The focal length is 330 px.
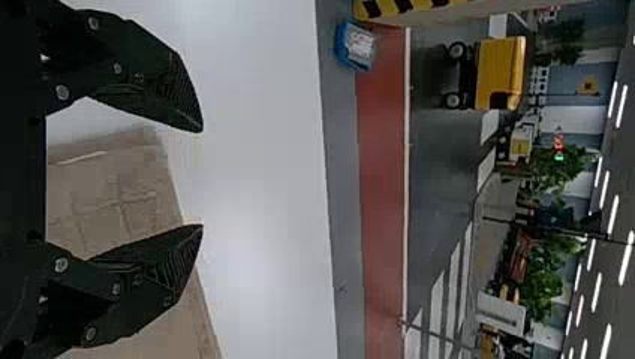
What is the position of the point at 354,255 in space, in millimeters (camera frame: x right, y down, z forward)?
(262, 553, 2332)

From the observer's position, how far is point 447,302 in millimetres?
5196

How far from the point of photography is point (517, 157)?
7609 millimetres

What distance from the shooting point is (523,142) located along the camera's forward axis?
291.70 inches

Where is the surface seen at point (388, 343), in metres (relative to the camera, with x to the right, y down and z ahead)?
(0.702, 1.636, 3.190)

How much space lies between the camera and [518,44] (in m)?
3.210

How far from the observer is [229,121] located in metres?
0.336

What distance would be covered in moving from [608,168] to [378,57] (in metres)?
11.485

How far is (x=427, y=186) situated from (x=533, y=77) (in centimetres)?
1207.3

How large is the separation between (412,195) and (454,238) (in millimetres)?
2390

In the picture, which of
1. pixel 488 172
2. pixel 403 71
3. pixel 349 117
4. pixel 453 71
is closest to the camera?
pixel 349 117

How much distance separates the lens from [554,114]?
12.617m

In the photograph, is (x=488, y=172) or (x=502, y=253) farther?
(x=502, y=253)

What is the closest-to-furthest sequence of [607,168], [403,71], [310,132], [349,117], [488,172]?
[310,132] < [349,117] < [403,71] < [488,172] < [607,168]

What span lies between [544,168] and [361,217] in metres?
7.302

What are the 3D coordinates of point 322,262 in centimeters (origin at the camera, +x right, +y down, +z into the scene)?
(0.8, 13.0, 50.1)

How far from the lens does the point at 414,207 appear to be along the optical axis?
3.333 metres

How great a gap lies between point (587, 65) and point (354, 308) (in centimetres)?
1412.4

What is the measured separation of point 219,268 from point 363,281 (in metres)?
2.339

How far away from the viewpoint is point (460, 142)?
15.401 feet

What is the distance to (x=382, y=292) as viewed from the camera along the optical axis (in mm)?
2913

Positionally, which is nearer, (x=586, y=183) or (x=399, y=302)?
(x=399, y=302)

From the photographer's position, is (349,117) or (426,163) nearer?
(349,117)
